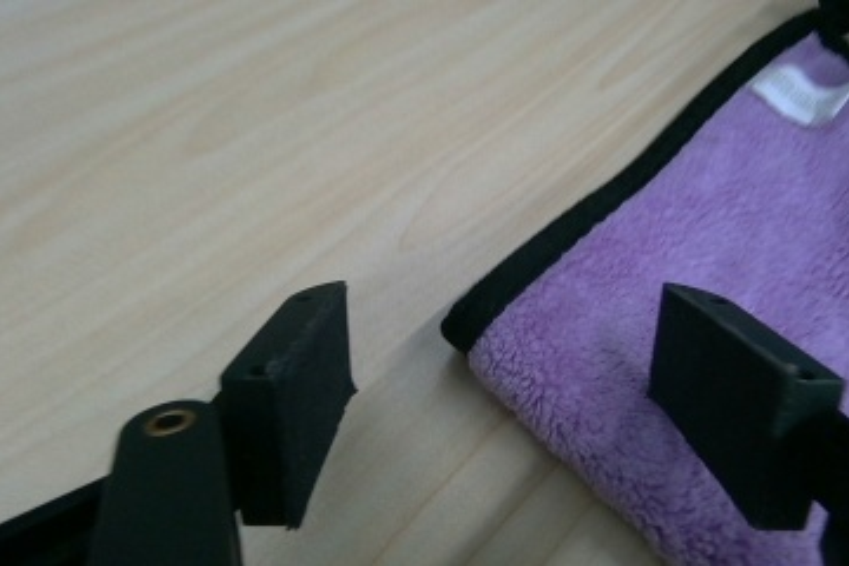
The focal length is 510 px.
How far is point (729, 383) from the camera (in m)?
0.075
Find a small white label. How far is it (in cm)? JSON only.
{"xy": [810, 102], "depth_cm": 17.2}
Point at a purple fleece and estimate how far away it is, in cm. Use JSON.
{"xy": [795, 218], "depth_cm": 13.9}
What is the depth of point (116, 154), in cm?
15.3
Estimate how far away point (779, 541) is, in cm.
8.0
